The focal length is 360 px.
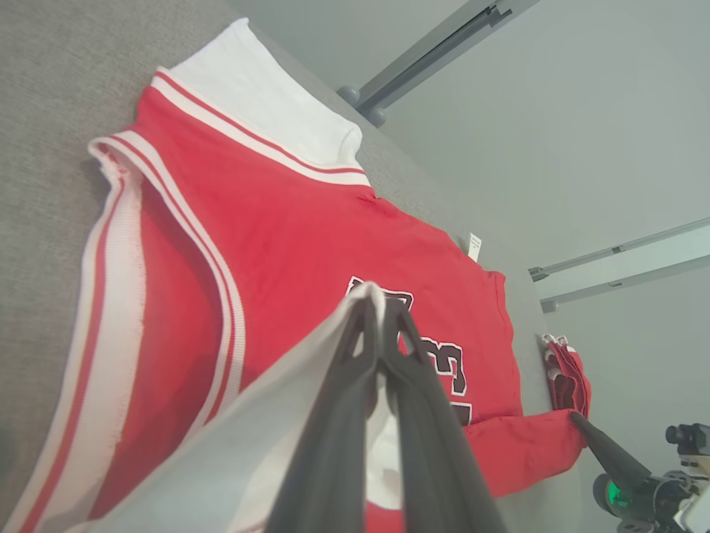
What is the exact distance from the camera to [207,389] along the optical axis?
15.9 centimetres

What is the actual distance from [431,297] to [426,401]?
0.246m

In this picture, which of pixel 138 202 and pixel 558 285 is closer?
pixel 138 202

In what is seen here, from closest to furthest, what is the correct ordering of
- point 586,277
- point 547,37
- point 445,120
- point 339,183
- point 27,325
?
point 27,325 < point 339,183 < point 547,37 < point 445,120 < point 586,277

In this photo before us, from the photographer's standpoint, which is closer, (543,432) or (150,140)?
(150,140)

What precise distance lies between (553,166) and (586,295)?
510 millimetres

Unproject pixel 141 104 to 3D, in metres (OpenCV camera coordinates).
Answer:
(-0.100, -0.076, 0.175)

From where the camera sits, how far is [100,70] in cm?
17.1

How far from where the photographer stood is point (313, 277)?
21.7 cm

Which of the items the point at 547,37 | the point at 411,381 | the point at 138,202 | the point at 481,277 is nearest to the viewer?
the point at 411,381

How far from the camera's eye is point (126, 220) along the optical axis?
156mm

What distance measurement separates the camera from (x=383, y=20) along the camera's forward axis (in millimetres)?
513

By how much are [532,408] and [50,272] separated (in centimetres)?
48.4

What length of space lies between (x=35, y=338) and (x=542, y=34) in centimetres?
68.6

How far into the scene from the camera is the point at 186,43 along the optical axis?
215 millimetres

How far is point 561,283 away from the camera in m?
1.144

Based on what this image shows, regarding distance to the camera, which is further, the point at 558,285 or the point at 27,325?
the point at 558,285

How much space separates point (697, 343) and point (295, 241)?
116.9 cm

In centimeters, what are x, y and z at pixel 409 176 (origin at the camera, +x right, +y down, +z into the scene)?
(5.7, -9.5, 38.3)

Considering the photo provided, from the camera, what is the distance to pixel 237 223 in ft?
0.621

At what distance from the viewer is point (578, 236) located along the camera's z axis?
42.91 inches

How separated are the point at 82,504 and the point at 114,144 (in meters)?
0.131

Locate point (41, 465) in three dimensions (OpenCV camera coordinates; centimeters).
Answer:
(-10.1, 6.4, 12.2)
